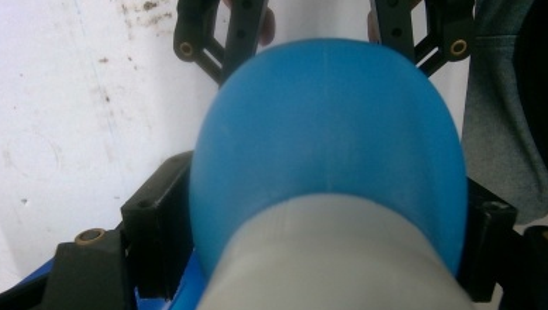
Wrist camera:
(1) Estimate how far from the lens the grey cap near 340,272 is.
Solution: 47 mm.
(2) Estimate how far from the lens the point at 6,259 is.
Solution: 330 mm.
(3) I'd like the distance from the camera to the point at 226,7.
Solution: 234 mm.
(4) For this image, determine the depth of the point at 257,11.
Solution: 85 mm.
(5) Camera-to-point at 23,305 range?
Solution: 62 mm.
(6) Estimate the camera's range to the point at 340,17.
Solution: 228 mm.
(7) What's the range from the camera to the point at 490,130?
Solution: 336 mm.
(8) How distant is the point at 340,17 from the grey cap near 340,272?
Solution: 221 mm.
